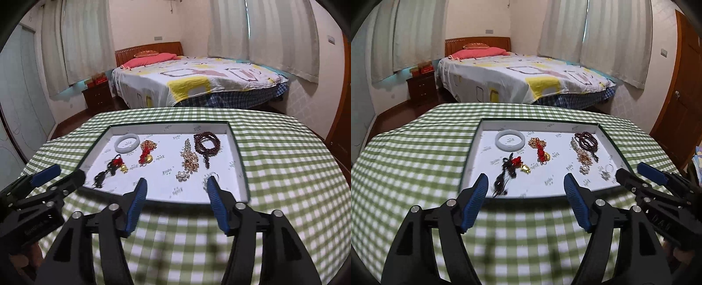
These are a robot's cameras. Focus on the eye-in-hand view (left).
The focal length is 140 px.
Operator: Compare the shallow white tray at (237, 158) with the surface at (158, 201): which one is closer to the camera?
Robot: the surface at (158, 201)
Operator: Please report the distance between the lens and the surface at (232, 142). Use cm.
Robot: 26.3 cm
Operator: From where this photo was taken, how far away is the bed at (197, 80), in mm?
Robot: 552 mm
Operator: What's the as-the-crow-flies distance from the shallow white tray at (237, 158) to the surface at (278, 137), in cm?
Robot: 18.9 cm
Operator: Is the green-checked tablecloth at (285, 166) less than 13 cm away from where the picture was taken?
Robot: no
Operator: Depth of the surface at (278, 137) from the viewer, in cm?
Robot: 29.4 cm
